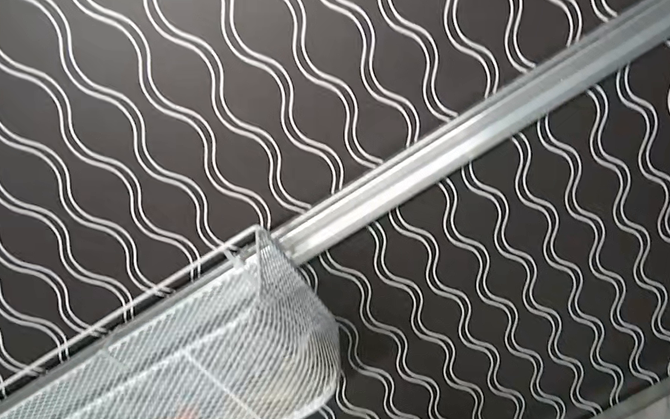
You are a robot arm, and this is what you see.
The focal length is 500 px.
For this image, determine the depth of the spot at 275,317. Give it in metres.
0.398

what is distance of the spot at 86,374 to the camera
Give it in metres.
0.525

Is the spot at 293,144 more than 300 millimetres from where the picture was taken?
yes

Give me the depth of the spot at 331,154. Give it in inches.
18.9

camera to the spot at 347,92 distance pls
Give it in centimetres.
45.9

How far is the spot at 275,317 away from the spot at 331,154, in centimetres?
15.6

